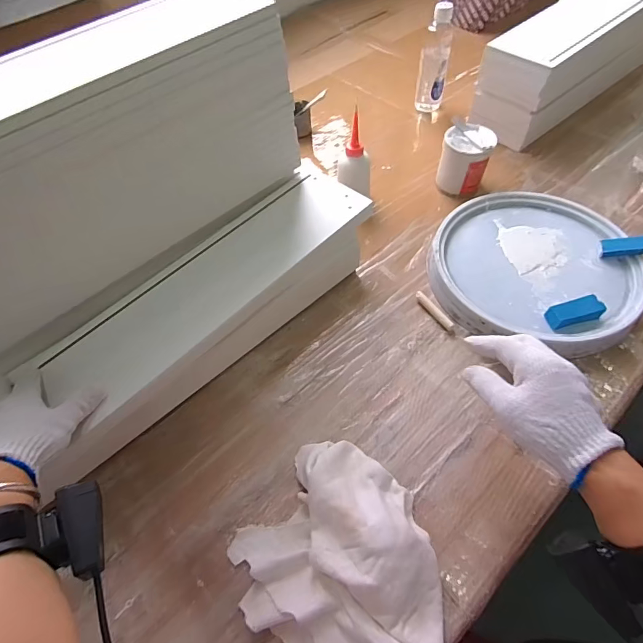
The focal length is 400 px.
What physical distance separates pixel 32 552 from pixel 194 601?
20.0cm

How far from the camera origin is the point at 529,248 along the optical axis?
639mm

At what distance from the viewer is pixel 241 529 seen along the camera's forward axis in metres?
0.44

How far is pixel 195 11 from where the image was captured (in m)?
0.47

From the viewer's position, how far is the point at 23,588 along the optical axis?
0.806 feet

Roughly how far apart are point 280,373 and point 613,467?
369mm

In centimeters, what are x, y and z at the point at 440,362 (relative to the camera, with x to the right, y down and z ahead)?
(16.4, 5.8, 55.5)

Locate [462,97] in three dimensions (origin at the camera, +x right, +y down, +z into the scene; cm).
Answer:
(33.8, -53.8, 97.8)

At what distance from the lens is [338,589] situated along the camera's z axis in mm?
393

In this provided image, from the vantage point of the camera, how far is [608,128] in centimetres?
86.7

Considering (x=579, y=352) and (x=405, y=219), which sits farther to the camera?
(x=405, y=219)

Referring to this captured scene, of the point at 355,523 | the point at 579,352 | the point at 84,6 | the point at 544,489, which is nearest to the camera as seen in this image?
the point at 355,523

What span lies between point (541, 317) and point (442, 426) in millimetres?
218

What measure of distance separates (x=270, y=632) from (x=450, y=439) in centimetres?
28.7

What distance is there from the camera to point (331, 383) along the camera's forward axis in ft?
1.79

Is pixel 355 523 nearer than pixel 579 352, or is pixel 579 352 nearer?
pixel 355 523

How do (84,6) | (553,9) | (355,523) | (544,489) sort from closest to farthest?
(355,523) → (544,489) → (84,6) → (553,9)

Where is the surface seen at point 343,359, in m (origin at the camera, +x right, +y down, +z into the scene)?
(0.031, 0.054, 0.563)

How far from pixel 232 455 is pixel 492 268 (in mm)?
471

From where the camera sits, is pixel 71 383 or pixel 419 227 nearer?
pixel 71 383

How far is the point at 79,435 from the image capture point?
1.303ft

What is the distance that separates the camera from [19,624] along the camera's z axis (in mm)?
224

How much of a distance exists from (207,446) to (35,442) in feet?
0.67
